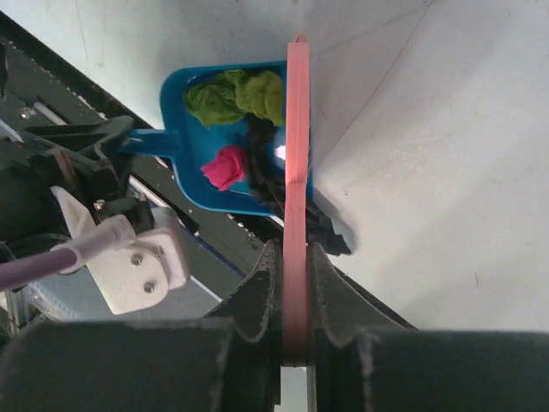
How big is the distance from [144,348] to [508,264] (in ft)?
0.93

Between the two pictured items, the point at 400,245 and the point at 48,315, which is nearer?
the point at 400,245

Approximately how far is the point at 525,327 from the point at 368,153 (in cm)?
18.1

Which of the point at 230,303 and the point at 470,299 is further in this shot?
the point at 470,299

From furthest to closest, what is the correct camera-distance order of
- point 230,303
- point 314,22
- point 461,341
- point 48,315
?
point 48,315 > point 314,22 > point 230,303 > point 461,341

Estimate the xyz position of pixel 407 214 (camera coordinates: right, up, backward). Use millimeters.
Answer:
(100, -6, -271)

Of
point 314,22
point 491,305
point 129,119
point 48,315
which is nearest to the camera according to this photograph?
point 314,22

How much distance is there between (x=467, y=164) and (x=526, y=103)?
4.8 cm

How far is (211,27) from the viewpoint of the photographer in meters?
0.28

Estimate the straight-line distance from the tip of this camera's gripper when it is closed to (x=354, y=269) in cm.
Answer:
18.8

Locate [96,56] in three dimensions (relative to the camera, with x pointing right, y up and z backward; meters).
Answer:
(-0.162, 0.137, -0.349)

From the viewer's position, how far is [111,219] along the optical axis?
0.566ft

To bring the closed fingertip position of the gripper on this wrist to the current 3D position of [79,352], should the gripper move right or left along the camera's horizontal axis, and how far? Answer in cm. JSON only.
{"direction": "left", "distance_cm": 2.7}

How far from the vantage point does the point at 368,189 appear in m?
0.28

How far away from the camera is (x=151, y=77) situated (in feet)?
1.08

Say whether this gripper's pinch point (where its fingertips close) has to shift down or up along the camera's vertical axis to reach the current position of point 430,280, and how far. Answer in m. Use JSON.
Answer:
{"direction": "down", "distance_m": 0.043}

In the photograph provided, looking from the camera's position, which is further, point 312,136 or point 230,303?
point 312,136

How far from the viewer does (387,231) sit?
0.941 feet

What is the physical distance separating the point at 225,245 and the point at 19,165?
206 mm

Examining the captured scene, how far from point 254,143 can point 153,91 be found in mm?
116

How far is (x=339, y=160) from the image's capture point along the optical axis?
277mm

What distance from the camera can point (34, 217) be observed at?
21.7 cm

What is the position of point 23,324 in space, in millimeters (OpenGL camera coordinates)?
(-533, -252, -822)

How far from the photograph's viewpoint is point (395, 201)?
27.1 cm

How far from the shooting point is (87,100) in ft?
1.27

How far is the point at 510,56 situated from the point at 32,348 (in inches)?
9.39

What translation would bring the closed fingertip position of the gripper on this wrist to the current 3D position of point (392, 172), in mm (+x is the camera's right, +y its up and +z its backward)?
(76, 41, -111)
